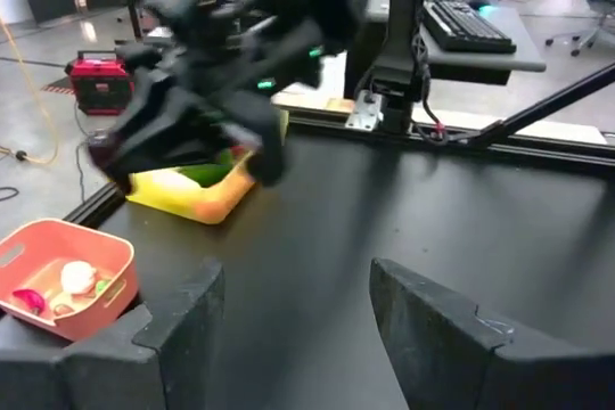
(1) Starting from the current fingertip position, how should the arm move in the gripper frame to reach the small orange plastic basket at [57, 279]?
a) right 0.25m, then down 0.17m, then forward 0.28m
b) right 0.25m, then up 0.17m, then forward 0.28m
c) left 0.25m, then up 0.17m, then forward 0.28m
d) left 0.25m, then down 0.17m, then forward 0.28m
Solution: d) left 0.25m, then down 0.17m, then forward 0.28m
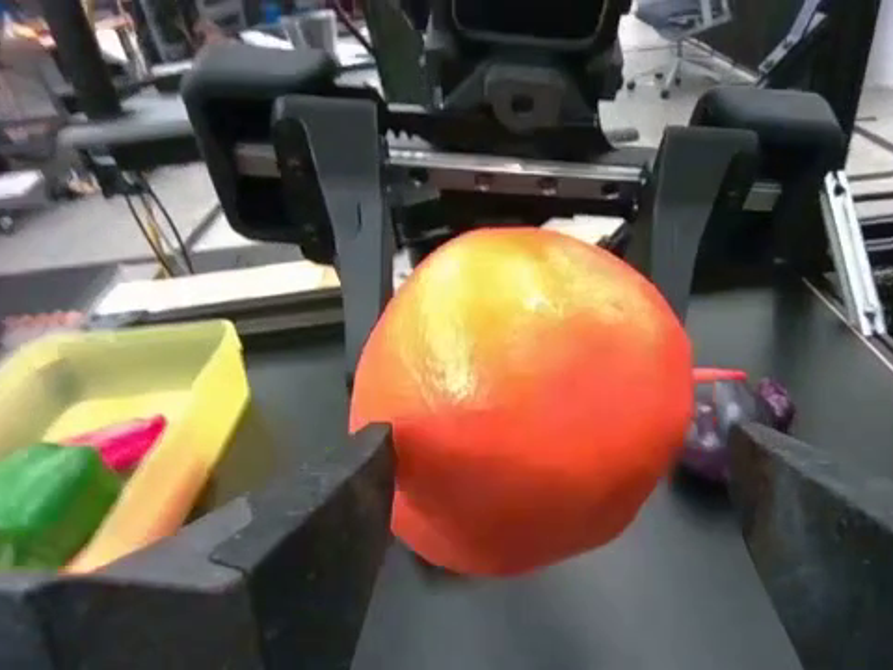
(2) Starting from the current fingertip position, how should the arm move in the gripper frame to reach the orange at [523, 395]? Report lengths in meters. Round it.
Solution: Left 0.01m, then up 0.01m, then back 0.00m.
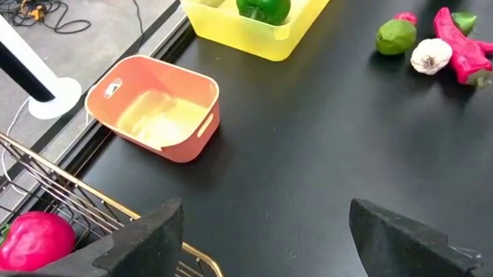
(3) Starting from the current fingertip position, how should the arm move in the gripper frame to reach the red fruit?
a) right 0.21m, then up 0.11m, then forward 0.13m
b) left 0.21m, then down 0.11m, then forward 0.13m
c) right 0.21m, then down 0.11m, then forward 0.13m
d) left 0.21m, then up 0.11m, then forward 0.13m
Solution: b) left 0.21m, then down 0.11m, then forward 0.13m
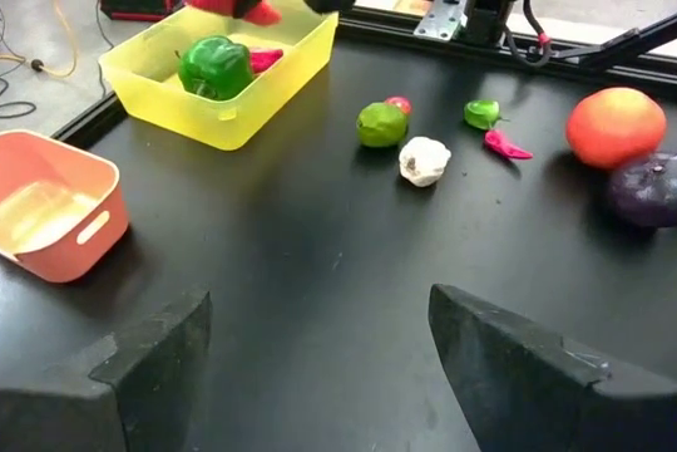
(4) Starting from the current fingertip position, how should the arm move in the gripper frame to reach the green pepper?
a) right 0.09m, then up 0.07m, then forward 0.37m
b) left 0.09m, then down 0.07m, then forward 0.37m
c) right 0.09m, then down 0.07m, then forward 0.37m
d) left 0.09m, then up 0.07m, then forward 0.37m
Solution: d) left 0.09m, then up 0.07m, then forward 0.37m
